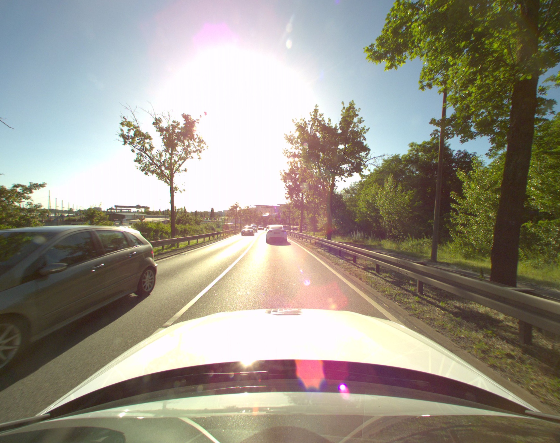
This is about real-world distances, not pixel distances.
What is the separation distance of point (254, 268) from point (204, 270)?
5.83 ft

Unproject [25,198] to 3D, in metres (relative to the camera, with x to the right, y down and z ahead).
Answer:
(-12.51, -1.11, 11.03)

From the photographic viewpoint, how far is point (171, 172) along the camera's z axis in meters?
15.9

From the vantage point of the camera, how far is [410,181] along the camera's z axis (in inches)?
1027

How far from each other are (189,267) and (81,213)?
1887cm

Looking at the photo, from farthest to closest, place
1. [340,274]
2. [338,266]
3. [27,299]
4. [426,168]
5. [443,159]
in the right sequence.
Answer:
[426,168] → [443,159] → [338,266] → [340,274] → [27,299]

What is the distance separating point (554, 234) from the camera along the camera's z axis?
8.00 m

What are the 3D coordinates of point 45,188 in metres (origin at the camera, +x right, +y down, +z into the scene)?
(-12.14, -1.70, 11.61)

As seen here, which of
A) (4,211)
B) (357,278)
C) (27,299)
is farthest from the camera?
(4,211)

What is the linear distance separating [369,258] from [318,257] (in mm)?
3973

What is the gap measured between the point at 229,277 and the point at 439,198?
9.08 m

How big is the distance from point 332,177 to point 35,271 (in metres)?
14.9

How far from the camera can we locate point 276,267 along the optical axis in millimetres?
8162

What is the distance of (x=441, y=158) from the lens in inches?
369

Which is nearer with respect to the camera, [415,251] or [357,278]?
[357,278]

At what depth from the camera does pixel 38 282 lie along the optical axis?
116 inches

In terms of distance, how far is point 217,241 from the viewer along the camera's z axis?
858 inches

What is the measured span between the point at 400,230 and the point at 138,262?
19962 millimetres

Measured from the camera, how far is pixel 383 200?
20.4 metres

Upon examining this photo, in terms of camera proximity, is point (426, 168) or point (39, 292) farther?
point (426, 168)

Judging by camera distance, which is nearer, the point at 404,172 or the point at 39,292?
the point at 39,292

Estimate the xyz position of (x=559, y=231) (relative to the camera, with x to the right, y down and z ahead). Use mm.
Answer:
(9641, 347, 7686)

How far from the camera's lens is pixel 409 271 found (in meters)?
4.47
